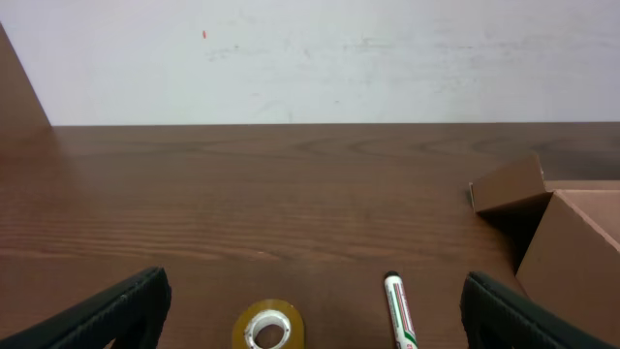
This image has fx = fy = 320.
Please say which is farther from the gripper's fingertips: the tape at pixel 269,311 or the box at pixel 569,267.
box

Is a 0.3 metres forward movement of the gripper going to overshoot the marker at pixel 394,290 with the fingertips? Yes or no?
Yes

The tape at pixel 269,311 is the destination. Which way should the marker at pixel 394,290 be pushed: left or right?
left

